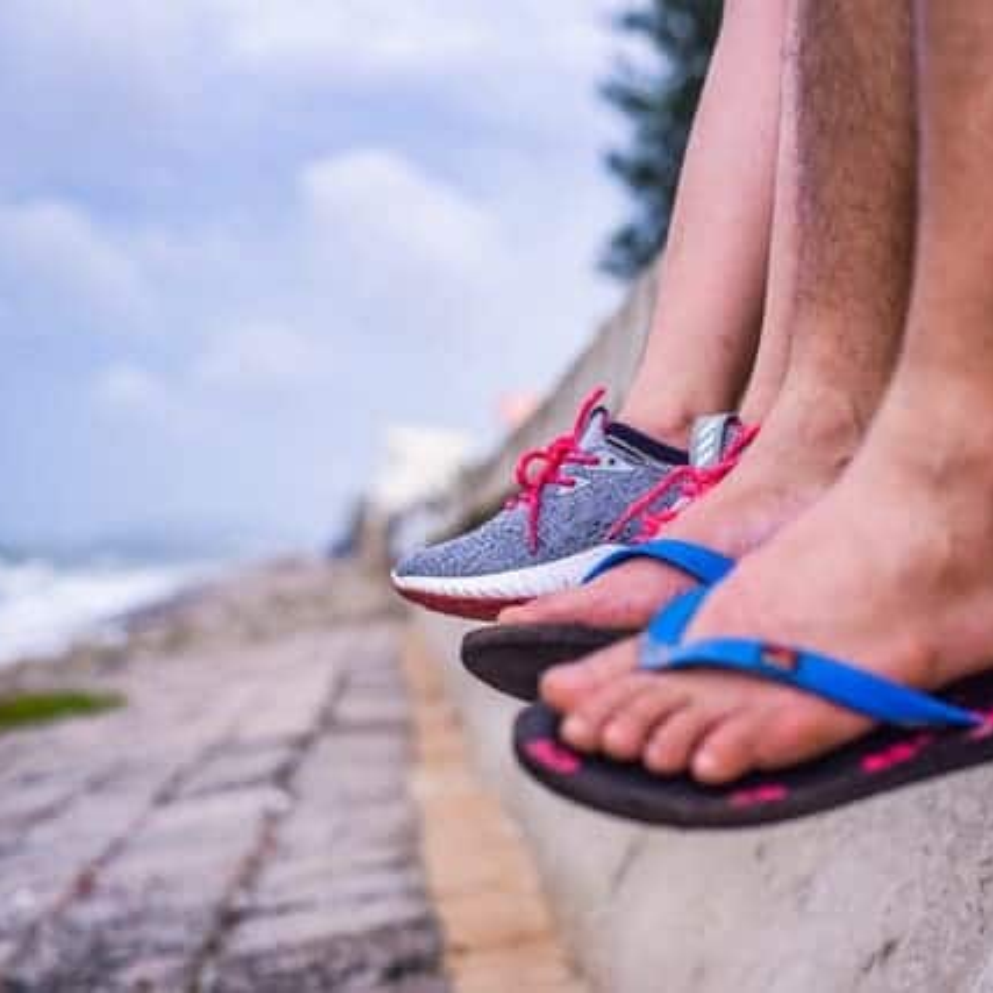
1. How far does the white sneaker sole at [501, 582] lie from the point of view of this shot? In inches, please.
~43.5 in
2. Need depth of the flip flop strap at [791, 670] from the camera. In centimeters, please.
~90.6 cm
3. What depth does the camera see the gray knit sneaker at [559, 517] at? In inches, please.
~45.6 in
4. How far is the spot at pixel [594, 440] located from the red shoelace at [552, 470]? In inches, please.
~1.4 in
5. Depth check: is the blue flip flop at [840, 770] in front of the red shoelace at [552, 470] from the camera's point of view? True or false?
True
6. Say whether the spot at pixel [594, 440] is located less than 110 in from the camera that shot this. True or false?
True
